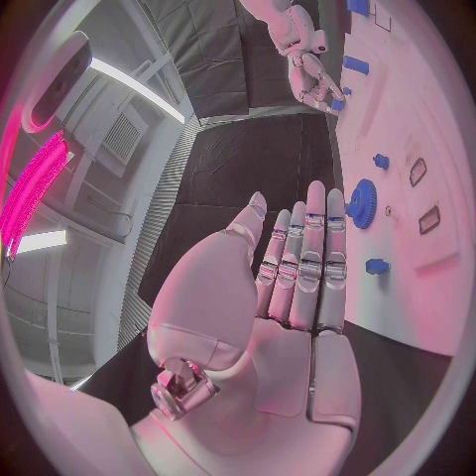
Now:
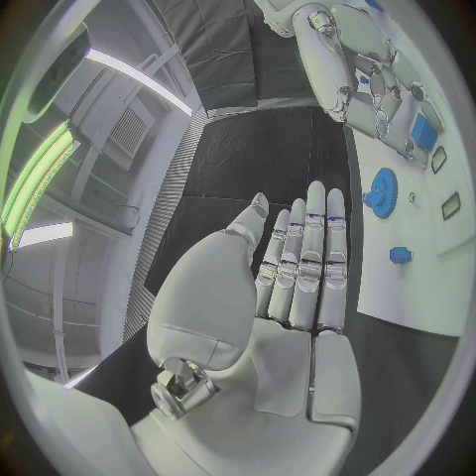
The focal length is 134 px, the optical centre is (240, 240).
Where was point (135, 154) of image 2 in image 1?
[128, 161]
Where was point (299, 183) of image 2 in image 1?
[290, 191]
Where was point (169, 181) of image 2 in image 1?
[161, 189]
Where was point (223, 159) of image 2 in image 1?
[215, 167]
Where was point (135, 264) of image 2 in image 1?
[128, 272]
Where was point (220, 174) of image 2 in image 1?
[212, 182]
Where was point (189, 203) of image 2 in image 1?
[182, 211]
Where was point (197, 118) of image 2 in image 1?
[190, 126]
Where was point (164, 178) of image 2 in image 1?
[156, 186]
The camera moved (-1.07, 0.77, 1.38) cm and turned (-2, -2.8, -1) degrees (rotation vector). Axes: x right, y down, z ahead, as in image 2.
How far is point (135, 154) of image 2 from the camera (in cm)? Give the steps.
Match in image 1: (128, 161)
Lens distortion: too large to triangulate
Depth by eye ≈ 147.0 cm
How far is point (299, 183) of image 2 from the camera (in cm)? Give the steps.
Match in image 1: (290, 191)
Lens distortion: too large to triangulate
Depth by eye ≈ 68.4 cm
